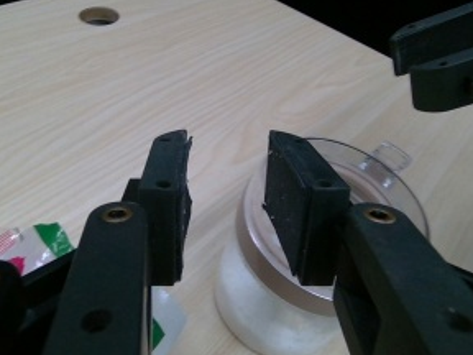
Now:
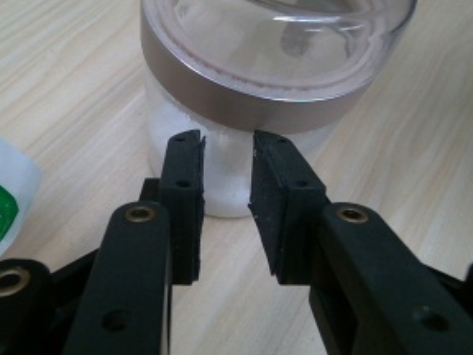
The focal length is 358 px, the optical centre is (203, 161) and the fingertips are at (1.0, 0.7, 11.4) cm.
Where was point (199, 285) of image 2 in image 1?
out of view
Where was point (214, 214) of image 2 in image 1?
[258, 350]
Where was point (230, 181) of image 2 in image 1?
[276, 329]
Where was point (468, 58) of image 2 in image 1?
out of view
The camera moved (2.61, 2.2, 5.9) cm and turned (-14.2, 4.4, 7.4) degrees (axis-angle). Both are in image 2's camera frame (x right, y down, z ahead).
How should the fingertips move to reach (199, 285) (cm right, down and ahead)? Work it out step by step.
In image 1: out of view, so can't triangulate
Depth by eye ≈ 15.9 cm
Right of the camera = (x - centre x) * depth / focal length = (199 - 203) * 15.9 / 358 = -0.2 cm
Down from the camera = (y - centre y) * depth / focal length = (285 - 161) * 15.9 / 358 = 5.5 cm
Offset = (right, down, depth) - fingertips = (-0.2, 5.5, 15.9) - (1.0, 0.7, 11.4) = (-1.2, 4.8, 4.5) cm
Between the fingers? no
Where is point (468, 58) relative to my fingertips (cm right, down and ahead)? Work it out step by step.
In image 1: out of view, so can't triangulate
Depth by eye ≈ 25.1 cm
Right of the camera ≈ 18.8 cm
Down from the camera ≈ -7.3 cm
Offset = (right, down, depth) - fingertips = (18.8, -7.3, 25.1) - (1.0, 0.7, 11.4) = (17.8, -8.0, 13.7) cm
Between the fingers? no
